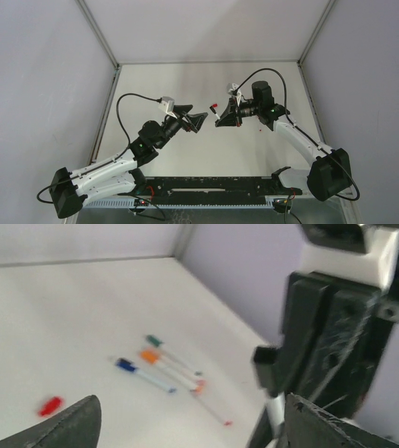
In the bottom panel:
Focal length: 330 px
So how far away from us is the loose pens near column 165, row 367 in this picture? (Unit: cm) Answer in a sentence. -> In camera coordinates, the loose pens near column 165, row 367 has a depth of 57.0 centimetres.
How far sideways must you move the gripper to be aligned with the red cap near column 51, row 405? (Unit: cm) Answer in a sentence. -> The left/right gap between the gripper fingers and the red cap near column 51, row 405 measures 18.9 centimetres left.
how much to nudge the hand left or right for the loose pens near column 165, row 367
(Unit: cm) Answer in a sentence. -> With respect to the gripper tips, the lateral displacement of the loose pens near column 165, row 367 is 5.1 centimetres left.
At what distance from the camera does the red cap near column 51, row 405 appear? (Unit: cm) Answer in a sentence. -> Seen from the camera, the red cap near column 51, row 405 lies at a depth of 42.9 centimetres.
